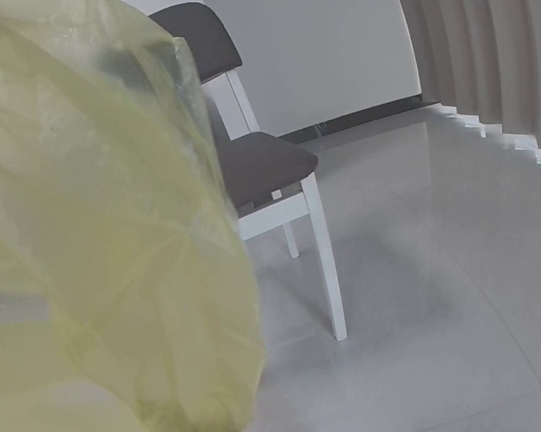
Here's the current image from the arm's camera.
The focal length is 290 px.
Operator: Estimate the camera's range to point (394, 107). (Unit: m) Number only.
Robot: 1.933
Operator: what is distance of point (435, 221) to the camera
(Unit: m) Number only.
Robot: 0.931
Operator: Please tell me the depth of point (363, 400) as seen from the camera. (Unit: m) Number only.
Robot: 0.514
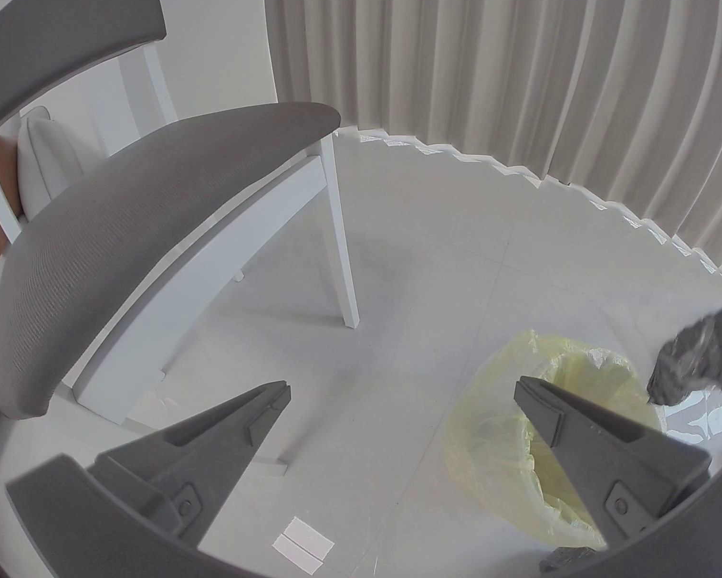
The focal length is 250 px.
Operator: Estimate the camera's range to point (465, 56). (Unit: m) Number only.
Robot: 0.764
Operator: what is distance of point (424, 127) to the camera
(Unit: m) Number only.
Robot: 1.128
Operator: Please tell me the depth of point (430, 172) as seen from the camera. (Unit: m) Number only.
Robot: 1.027
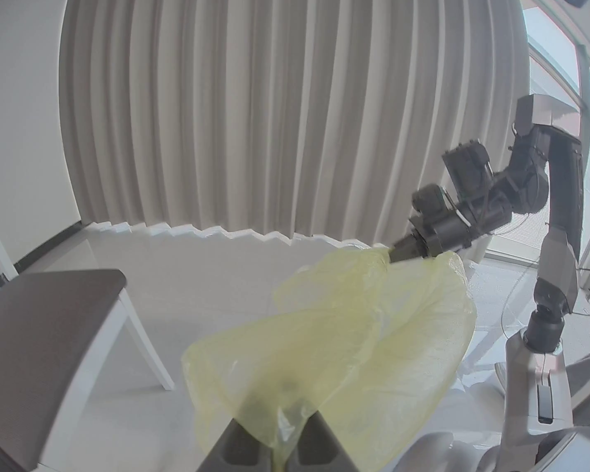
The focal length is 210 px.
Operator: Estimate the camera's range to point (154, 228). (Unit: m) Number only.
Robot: 1.461
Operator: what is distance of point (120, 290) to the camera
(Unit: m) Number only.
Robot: 0.298
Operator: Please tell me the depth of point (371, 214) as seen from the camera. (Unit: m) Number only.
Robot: 1.426
